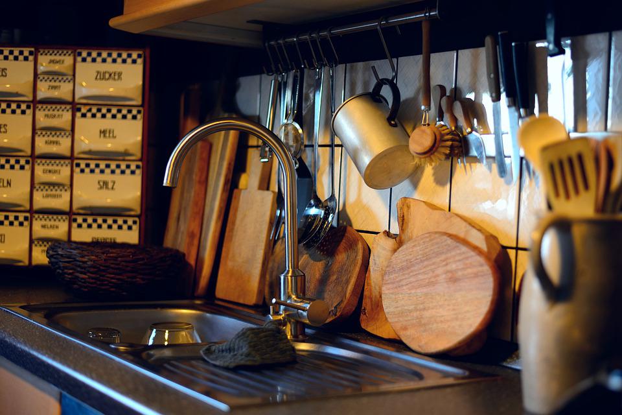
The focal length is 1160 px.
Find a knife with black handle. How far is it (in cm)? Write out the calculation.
Location: (510, 95)
Edges: (503, 32), (518, 176)
Span in the image = √((518 − 503)² + (176 − 32)²) = 145 px
Physical span ≈ 21.5 cm
Distance = focal length × physical span / span in the image = 1160 × 21.5 / 145 = 172.0 cm
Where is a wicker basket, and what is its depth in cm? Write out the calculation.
Location: (117, 269)
Edges: (50, 264), (182, 275)
Span in the image = √((182 − 50)² + (275 − 264)²) = 132 px
Physical span ≈ 24.7 cm
Distance = focal length × physical span / span in the image = 1160 × 24.7 / 132 = 217.1 cm
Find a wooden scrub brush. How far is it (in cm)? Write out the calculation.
Location: (427, 132)
Edges: (424, 21), (429, 163)
Span in the image = √((429 − 424)² + (163 − 21)²) = 142 px
Physical span ≈ 22.1 cm
Distance = focal length × physical span / span in the image = 1160 × 22.1 / 142 = 180.5 cm
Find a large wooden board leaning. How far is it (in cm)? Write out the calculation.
Location: (188, 185)
Edges: (190, 290), (194, 86)
Span in the image = √((194 − 190)² + (290 − 86)²) = 204 px
Physical span ≈ 41.0 cm
Distance = focal length × physical span / span in the image = 1160 × 41.0 / 204 = 233.1 cm
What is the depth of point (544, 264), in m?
1.418
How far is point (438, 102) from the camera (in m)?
1.849
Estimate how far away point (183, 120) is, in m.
2.407
